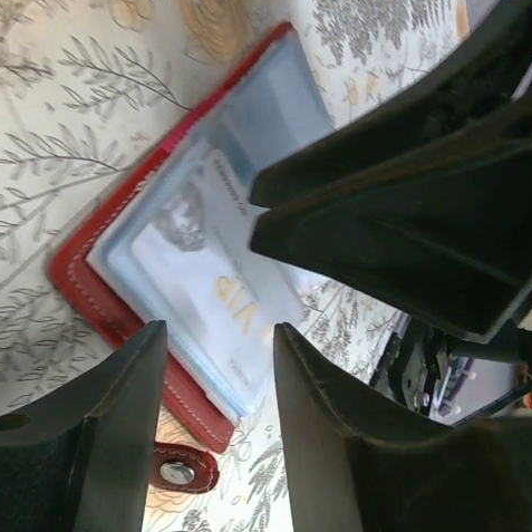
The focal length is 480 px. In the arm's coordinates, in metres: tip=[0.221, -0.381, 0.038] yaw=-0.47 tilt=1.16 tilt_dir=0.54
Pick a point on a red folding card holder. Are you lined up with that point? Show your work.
Red folding card holder: at (108, 313)
Going straight down, the gripper lands at: (158, 324)
Error right in the image ≈ -0.024 m
Error up in the image ≈ 0.006 m
Image right, in the arm's axes = (cos(yaw), sin(yaw)) = (cos(-0.47), sin(-0.47)) = (0.892, -0.453)
Image up, in the arm's axes = (-sin(yaw), cos(yaw)) = (0.453, 0.892)
Move = error right × image right + error up × image up = -0.024 × (0.892, -0.453) + 0.006 × (0.453, 0.892) = (-0.019, 0.016) m
Goal = tip + move = (0.221, -0.381) + (-0.019, 0.016) = (0.202, -0.365) m
Length of the move = √((-0.019)² + 0.016²) = 0.025 m
Lined up (within 0.02 m)? 0.025 ≥ 0.02, so no
